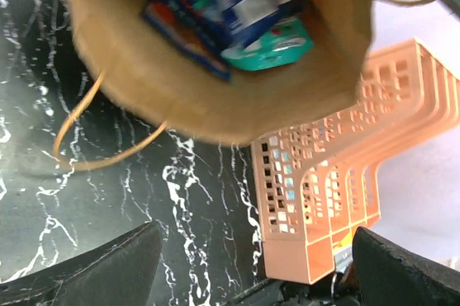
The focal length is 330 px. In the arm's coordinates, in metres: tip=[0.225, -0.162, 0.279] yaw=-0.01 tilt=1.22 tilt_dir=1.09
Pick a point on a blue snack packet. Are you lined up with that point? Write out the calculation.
Blue snack packet: pixel (250, 11)
Spot straight below the gripper: (46, 224)
Error right in the picture ≈ 0.135 m
Error up in the picture ≈ 0.235 m
Picture right, in the arm's axes = (cos(yaw), sin(yaw)) = (cos(-0.01), sin(-0.01)) = (1.000, -0.010)
Picture up, in the arm's axes = (-sin(yaw), cos(yaw)) = (0.010, 1.000)
Move = error right × picture right + error up × picture up = 0.135 × (1.000, -0.010) + 0.235 × (0.010, 1.000) = (0.137, 0.234) m
Goal = tip + move = (0.225, -0.162) + (0.137, 0.234) = (0.362, 0.072) m
Length of the move = √(0.137² + 0.234²) = 0.271 m
Lined up (within 0.02 m)? 0.271 ≥ 0.02, so no
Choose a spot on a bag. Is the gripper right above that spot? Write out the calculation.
Bag: pixel (158, 97)
Spot straight below the gripper: (46, 224)
Error right in the picture ≈ 0.057 m
Error up in the picture ≈ 0.124 m
Picture right, in the arm's axes = (cos(yaw), sin(yaw)) = (cos(-0.01), sin(-0.01)) = (1.000, -0.010)
Picture up, in the arm's axes = (-sin(yaw), cos(yaw)) = (0.010, 1.000)
Move = error right × picture right + error up × picture up = 0.057 × (1.000, -0.010) + 0.124 × (0.010, 1.000) = (0.058, 0.123) m
Goal = tip + move = (0.225, -0.162) + (0.058, 0.123) = (0.283, -0.039) m
Length of the move = √(0.058² + 0.123²) = 0.136 m
Lined up (within 0.02 m)? 0.136 ≥ 0.02, so no
